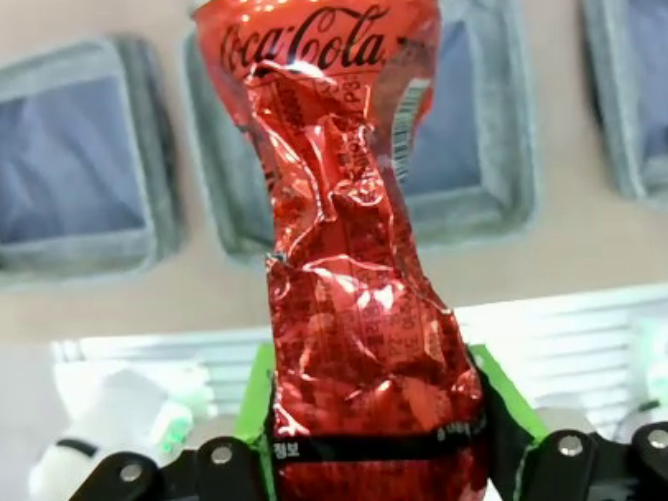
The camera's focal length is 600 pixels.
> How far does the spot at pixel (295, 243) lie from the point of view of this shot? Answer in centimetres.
About 12.7 centimetres.
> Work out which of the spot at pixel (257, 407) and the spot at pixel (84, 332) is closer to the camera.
The spot at pixel (257, 407).
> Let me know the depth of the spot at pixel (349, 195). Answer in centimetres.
About 12.3 centimetres.
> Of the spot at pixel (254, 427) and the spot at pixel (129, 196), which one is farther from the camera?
The spot at pixel (129, 196).
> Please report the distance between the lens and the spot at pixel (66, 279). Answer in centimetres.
About 55.2 centimetres.
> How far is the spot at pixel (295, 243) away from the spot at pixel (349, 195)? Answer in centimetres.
About 1.5 centimetres.
